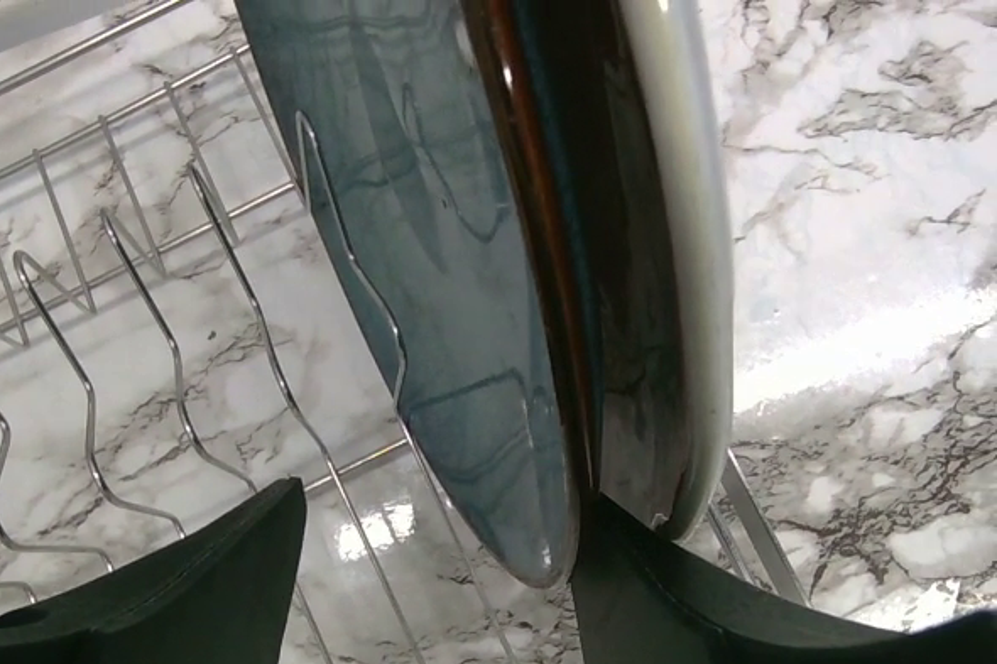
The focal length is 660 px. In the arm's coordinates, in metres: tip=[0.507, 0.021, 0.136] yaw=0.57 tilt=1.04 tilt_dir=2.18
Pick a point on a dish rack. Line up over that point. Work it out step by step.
Dish rack: pixel (53, 299)
Going straight down, the gripper lands at: (463, 508)
Gap right in the image ≈ -0.174 m
Gap up in the image ≈ 0.089 m
Image right, in the arm's axes = (cos(yaw), sin(yaw)) = (cos(0.57), sin(0.57)) = (0.842, 0.540)
Image up, in the arm's axes = (-sin(yaw), cos(yaw)) = (-0.540, 0.842)
Move = gap right * image right + gap up * image up = -0.174 * (0.842, 0.540) + 0.089 * (-0.540, 0.842) = (-0.195, -0.019) m
Goal = tip + move = (0.507, 0.021) + (-0.195, -0.019) = (0.312, 0.002) m
Length of the move = sqrt((-0.195)^2 + (-0.019)^2) = 0.196 m
Lined up before moving (within 0.02 m)? 0.196 >= 0.02, so no
